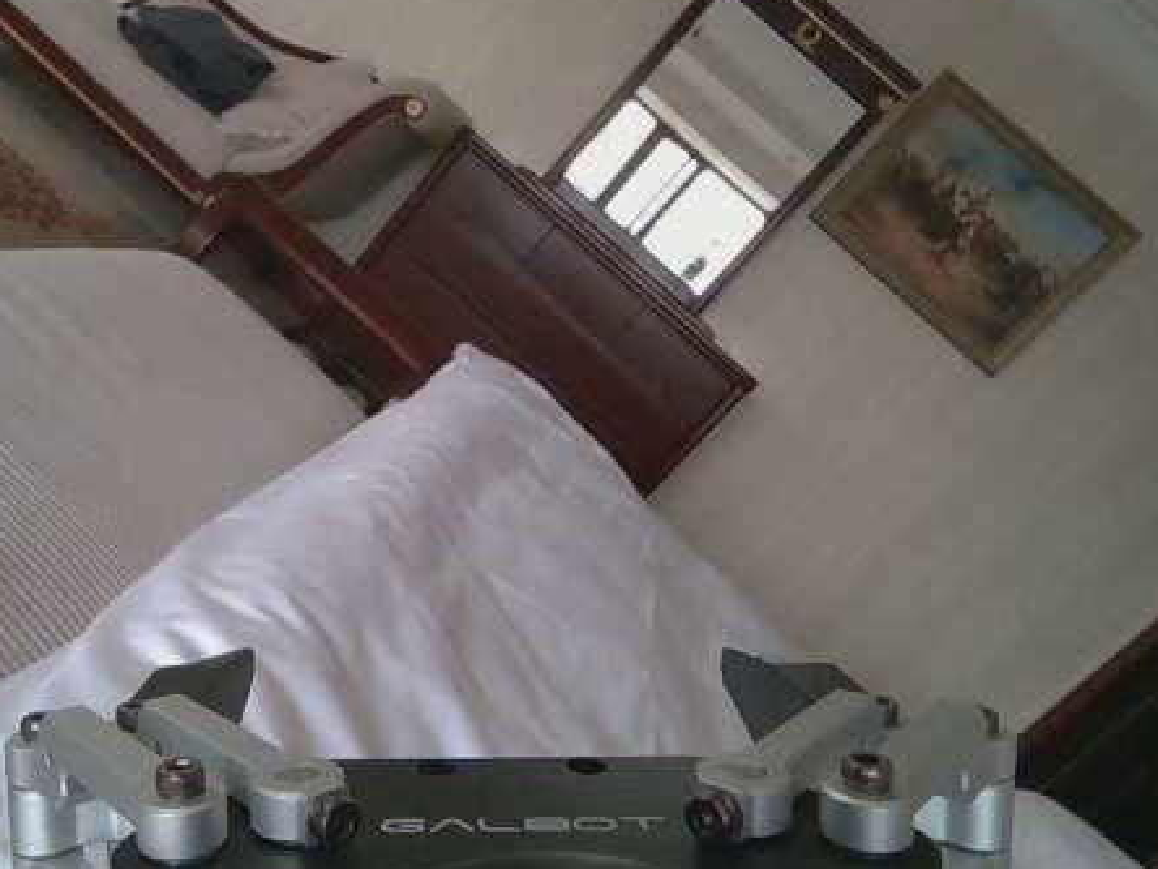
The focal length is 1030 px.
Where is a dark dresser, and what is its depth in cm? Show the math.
Position in the image: (486, 262)
Edges: (410, 199), (704, 438)
Size in the image = sqrt((704 - 410)^2 + (438 - 199)^2) = 379 px
Real size: about 113.8 cm
Depth = focal length * real size / size in the image = 1030 * 113.8 / 379 = 309.3 cm
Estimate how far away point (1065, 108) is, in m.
3.194
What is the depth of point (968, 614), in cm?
348.8
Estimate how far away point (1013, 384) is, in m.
3.352
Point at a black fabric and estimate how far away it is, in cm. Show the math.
Position in the image: (183, 43)
Edges: (137, 3), (249, 94)
Size in the image = sqrt((249 - 137)^2 + (94 - 3)^2) = 144 px
Real size: about 43.5 cm
Depth = focal length * real size / size in the image = 1030 * 43.5 / 144 = 311.1 cm
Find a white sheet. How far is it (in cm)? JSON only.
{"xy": [457, 588], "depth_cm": 80.2}
